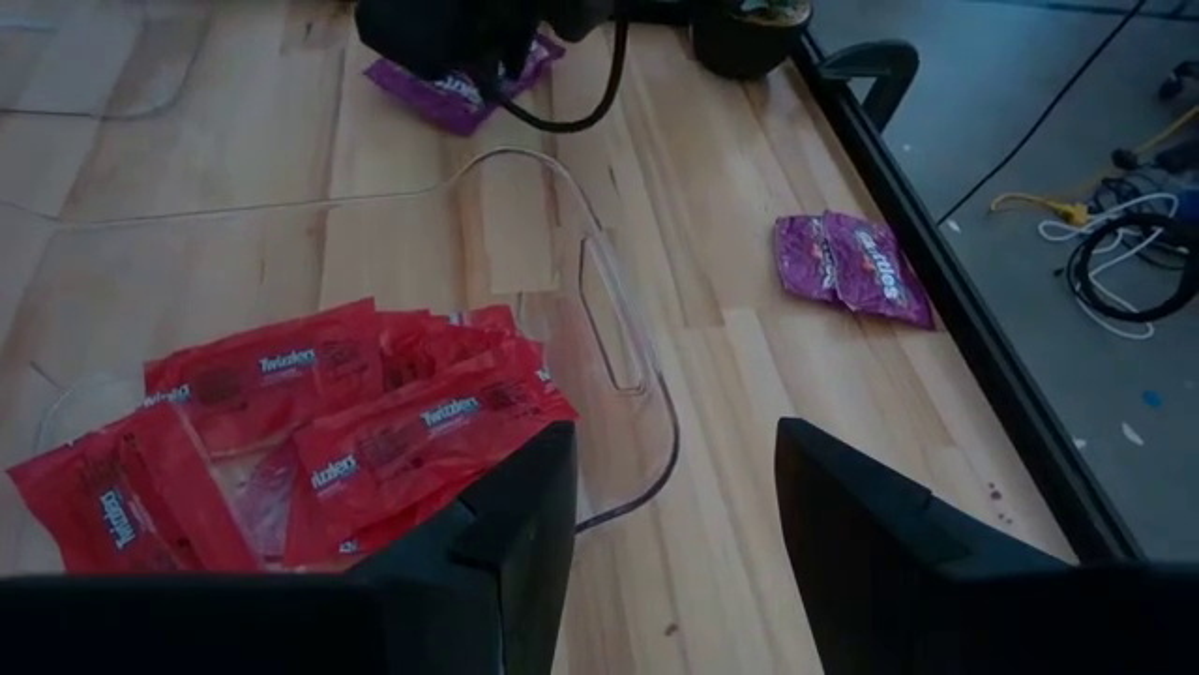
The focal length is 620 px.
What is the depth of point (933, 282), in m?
0.411
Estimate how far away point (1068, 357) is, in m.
1.651
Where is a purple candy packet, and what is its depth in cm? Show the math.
Pixel: (800, 242)
Edges: (776, 260), (832, 257)
Apparent size = √((832 - 776)² + (260 - 257)²) = 56 px
Physical size ≈ 3.8 cm
Depth = focal length · physical size / apparent size = 620 · 3.8 / 56 = 42.1 cm
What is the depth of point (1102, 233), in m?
1.881
